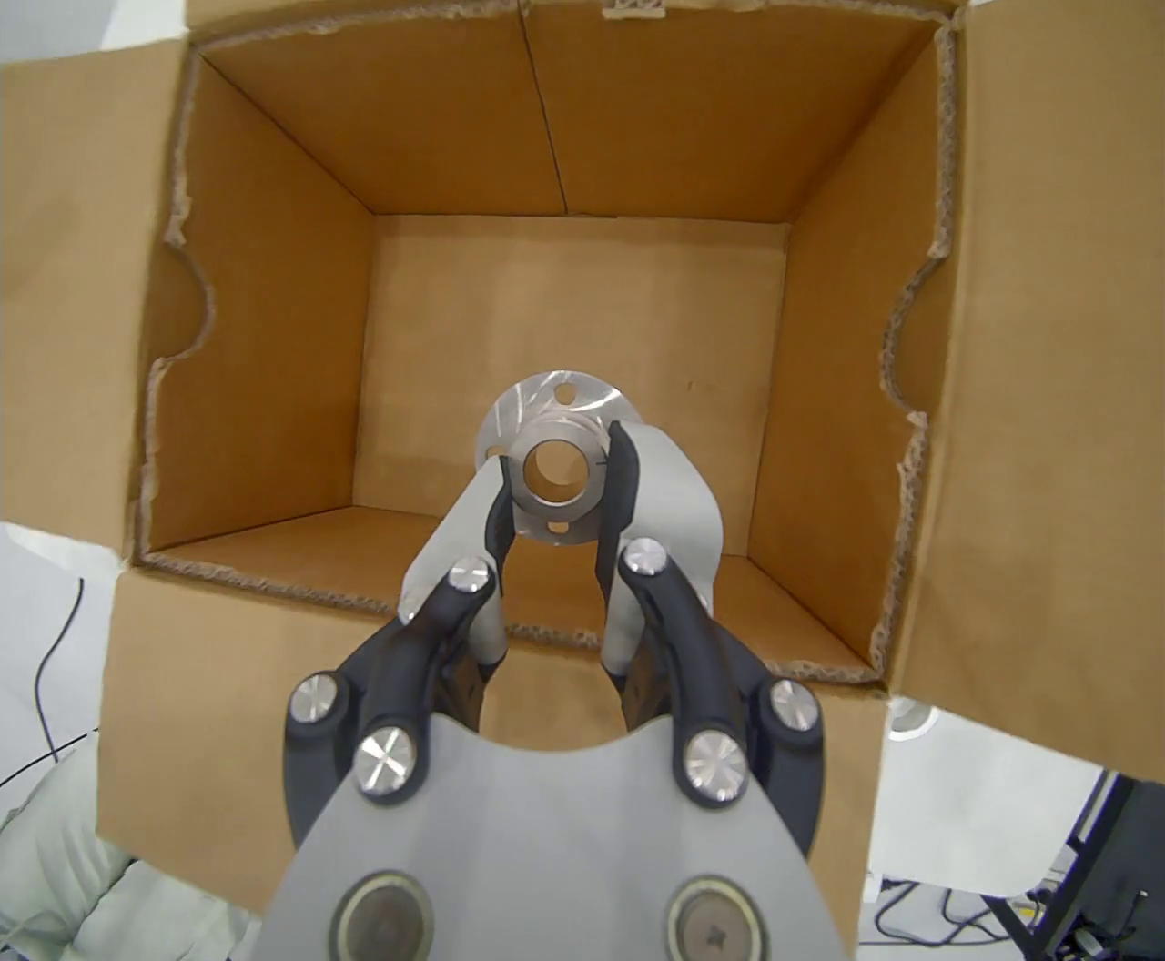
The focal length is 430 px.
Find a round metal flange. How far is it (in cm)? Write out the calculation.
Position in the image: (572, 409)
Edges: (519, 533), (579, 373)
Size in pixels = √((579 − 519)² + (533 − 373)²) = 171 px
Physical size ≈ 5.3 cm
Depth = focal length × physical size / size in pixels = 430 × 5.3 / 171 = 13.3 cm
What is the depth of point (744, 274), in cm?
27.7
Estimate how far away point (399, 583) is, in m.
0.19
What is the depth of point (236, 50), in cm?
16.7
